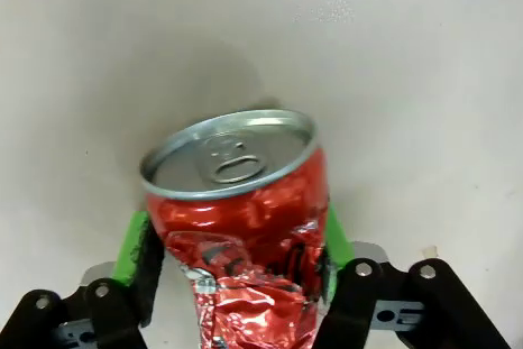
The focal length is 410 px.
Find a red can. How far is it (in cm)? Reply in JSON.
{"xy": [237, 187], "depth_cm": 11.1}
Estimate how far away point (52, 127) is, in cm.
14.1
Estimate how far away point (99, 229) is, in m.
0.154
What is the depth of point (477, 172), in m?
0.144
